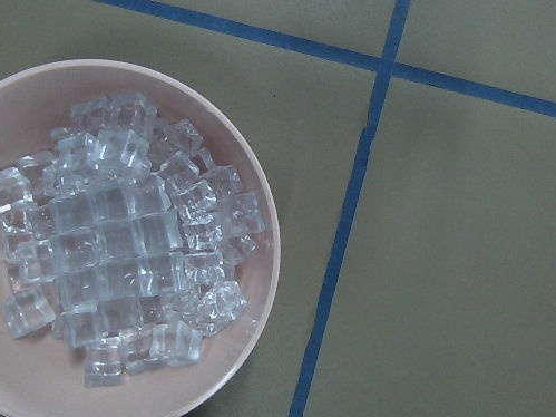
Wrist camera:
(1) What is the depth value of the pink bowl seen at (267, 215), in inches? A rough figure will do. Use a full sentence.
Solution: In this image, the depth of the pink bowl seen at (267, 215) is roughly 11 inches.
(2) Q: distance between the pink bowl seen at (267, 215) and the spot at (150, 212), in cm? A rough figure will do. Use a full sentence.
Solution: Between the pink bowl seen at (267, 215) and the spot at (150, 212), the distance is 7 centimeters.
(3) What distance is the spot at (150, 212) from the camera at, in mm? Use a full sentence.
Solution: The spot at (150, 212) lies at roughly 307 millimeters from the camera.
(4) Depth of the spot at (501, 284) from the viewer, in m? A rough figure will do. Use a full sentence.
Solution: The spot at (501, 284) appears at a camera distance of 0.37 meters.
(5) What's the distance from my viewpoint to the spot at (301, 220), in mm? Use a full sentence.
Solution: The distance between the lens and the spot at (301, 220) is 367 millimeters.
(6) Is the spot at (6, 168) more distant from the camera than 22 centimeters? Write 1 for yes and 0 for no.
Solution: 1
